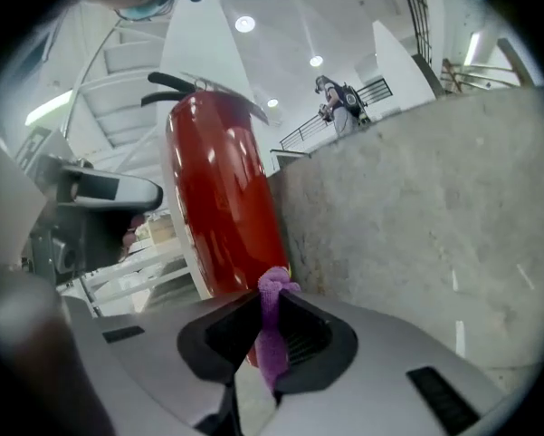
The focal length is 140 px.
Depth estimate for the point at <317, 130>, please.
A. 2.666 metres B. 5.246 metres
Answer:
B.
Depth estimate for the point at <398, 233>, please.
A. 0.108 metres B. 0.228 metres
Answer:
A.
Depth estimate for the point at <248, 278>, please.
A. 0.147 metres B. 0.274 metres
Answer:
A.
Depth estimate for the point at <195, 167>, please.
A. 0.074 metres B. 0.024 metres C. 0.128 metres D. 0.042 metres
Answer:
C.
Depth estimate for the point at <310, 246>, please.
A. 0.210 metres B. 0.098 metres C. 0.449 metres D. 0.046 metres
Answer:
A.
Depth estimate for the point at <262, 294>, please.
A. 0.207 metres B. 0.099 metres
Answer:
B.
